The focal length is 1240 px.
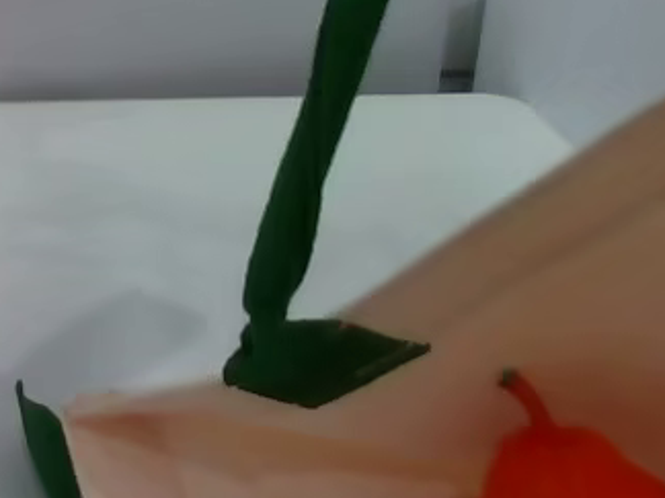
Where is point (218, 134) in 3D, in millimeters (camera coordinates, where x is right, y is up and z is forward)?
(-65, 65, 699)

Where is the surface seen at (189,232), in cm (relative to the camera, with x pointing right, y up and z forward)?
(-6.8, 0.8, 59.1)

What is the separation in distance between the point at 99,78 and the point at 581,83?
0.940 feet

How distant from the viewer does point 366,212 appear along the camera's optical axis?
0.627 meters

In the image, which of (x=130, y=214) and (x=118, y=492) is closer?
(x=118, y=492)

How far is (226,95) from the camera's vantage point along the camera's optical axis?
2.565ft

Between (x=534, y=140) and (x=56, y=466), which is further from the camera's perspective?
(x=534, y=140)

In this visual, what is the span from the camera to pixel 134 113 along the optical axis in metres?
0.717

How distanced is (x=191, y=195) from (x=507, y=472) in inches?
12.39

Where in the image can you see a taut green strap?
(356, 21)

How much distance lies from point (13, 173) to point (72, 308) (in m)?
0.139

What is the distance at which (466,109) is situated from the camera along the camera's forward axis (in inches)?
30.14

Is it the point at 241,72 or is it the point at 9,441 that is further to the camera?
the point at 241,72

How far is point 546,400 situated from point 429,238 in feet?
0.834

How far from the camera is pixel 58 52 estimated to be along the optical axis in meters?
0.732

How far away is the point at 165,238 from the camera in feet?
1.920

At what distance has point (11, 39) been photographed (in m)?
0.720

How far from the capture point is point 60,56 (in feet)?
2.407
